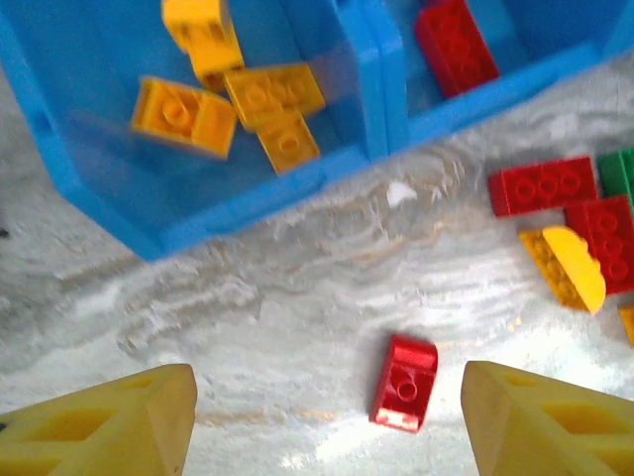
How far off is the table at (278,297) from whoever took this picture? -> 277 millimeters
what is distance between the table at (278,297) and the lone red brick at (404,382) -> 102 millimeters
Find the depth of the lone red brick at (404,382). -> 256 millimeters
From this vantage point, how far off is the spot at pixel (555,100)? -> 285 millimeters
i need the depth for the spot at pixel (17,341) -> 271 millimeters
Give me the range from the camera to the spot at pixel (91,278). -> 273 millimeters
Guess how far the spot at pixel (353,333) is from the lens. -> 278 millimeters
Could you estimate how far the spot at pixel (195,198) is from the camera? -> 273 millimeters
